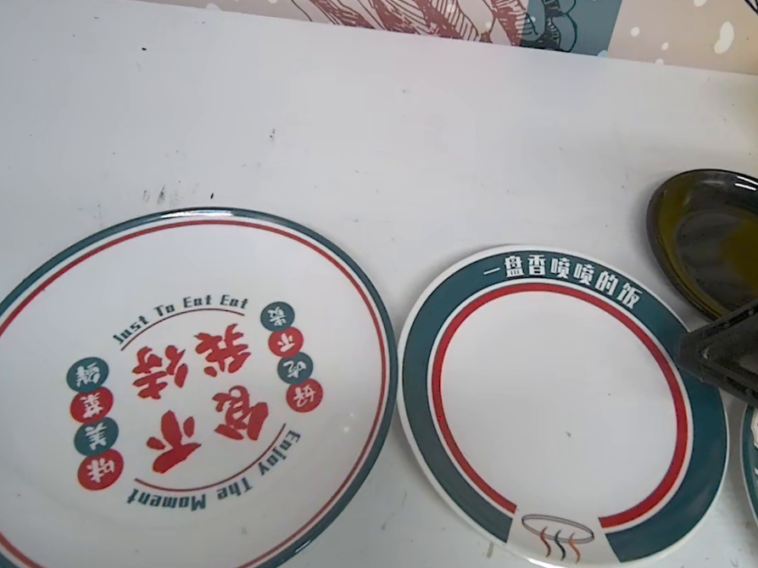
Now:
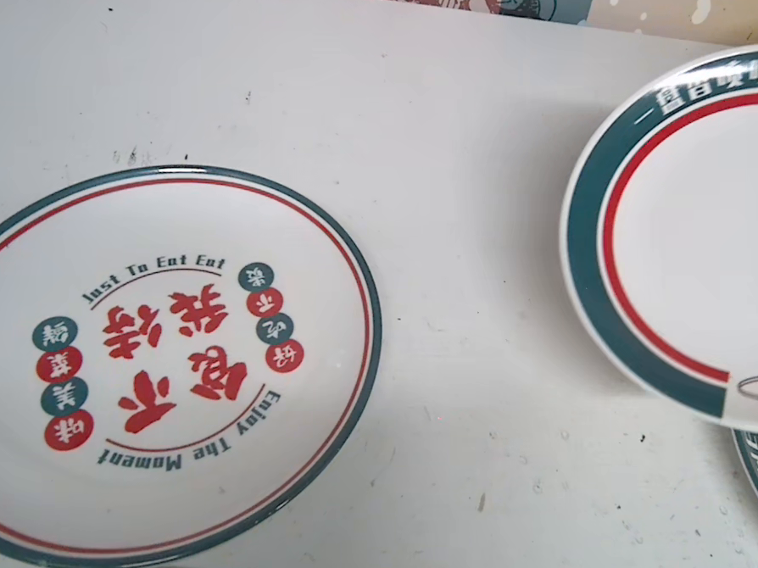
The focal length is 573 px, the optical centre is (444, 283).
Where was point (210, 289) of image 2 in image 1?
[234, 329]
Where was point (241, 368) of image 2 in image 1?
[262, 408]
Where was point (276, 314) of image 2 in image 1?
[297, 354]
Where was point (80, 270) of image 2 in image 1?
[112, 310]
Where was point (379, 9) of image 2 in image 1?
[401, 44]
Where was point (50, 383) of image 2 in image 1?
[83, 423]
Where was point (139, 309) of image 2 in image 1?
[166, 350]
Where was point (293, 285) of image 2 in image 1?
[313, 324]
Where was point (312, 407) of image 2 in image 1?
[330, 448]
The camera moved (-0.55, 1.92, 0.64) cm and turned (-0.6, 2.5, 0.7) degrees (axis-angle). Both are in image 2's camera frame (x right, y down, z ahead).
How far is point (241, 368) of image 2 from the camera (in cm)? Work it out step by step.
Same point in image 1: (262, 408)
Lens distortion: small, but non-square pixels can throw off triangulation
Depth ≈ 27.9 cm
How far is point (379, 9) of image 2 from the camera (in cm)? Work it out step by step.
Same point in image 1: (401, 44)
Lens distortion: small, but non-square pixels can throw off triangulation
Depth ≈ 49.8 cm
